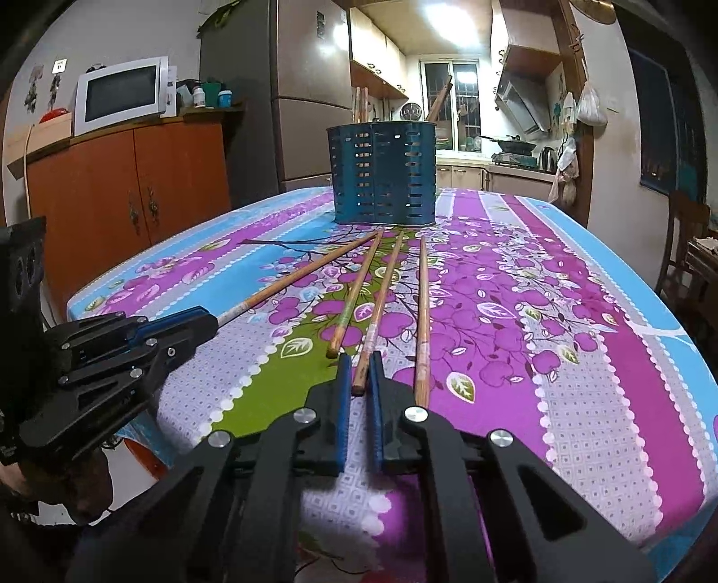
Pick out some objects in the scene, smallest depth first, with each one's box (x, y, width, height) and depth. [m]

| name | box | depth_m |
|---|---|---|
| blue metal basket | [327, 122, 109, 104] | 0.324 |
| brown wooden cabinet | [485, 172, 67, 29] | 1.427 |
| range hood | [496, 74, 55, 63] | 1.460 |
| gas stove | [491, 152, 47, 18] | 1.692 |
| black frying pan | [480, 135, 56, 21] | 1.711 |
| brown wooden cabinet | [451, 166, 33, 24] | 2.734 |
| brown wooden cabinet | [436, 166, 16, 22] | 2.847 |

